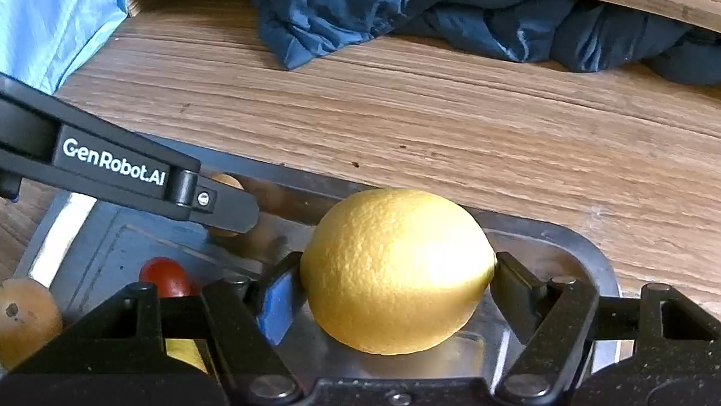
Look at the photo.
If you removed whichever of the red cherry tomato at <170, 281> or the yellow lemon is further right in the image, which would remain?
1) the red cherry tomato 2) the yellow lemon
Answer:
1)
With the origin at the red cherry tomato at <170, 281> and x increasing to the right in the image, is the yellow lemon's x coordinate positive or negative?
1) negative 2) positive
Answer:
2)
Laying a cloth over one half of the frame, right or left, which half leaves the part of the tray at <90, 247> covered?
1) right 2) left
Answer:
2)
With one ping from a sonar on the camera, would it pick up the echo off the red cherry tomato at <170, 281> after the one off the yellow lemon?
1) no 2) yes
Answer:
2)
